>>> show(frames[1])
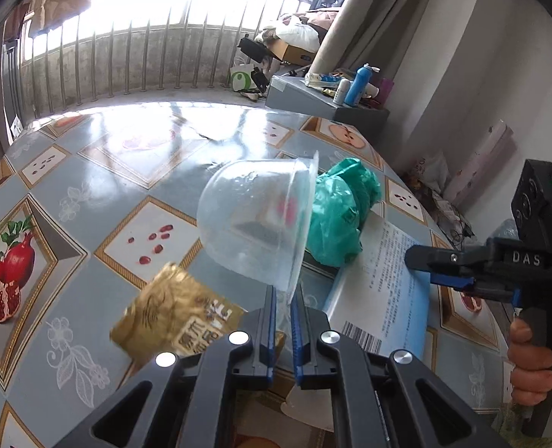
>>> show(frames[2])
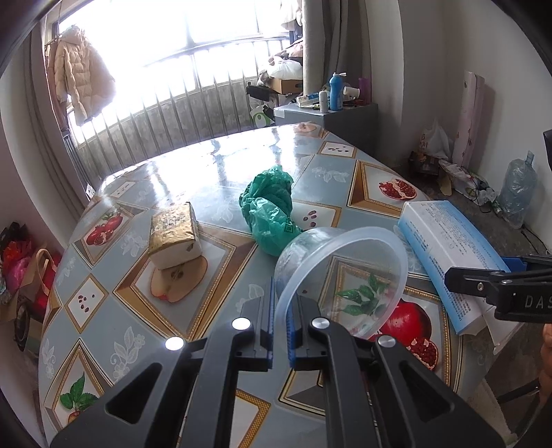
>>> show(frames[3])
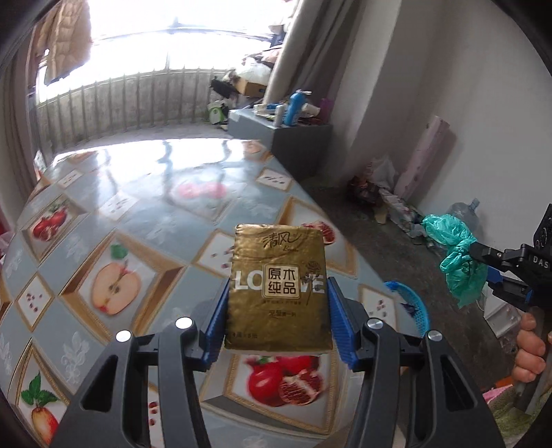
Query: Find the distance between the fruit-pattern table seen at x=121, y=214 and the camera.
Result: 25.5 cm
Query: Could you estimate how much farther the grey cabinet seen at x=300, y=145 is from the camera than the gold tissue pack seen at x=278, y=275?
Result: 97.3 cm
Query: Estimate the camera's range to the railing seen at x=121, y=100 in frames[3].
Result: 129.9 cm
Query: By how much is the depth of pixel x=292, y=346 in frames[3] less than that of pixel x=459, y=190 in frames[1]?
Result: 105.2 cm
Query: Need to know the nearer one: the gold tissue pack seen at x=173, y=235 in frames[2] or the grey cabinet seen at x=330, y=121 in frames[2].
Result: the gold tissue pack
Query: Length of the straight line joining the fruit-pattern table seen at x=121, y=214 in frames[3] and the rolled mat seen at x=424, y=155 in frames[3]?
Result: 158.1 cm
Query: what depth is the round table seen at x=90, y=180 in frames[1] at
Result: 16.5 cm
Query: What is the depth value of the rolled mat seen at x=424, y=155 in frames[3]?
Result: 111.0 cm
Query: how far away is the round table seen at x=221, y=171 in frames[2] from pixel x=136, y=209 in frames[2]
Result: 15.8 cm
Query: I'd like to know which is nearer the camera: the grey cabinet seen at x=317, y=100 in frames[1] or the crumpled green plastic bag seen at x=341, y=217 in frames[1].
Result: the crumpled green plastic bag
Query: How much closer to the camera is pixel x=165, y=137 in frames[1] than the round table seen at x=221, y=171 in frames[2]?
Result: 10.8 cm
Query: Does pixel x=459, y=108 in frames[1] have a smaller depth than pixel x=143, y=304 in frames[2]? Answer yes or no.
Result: no
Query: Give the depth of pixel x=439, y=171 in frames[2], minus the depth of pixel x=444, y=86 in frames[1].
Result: 13.2 cm
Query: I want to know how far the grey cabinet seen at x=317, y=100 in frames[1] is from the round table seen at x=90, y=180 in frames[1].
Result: 79.0 cm
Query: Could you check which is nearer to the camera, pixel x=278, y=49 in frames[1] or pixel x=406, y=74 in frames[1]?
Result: pixel x=406, y=74 in frames[1]
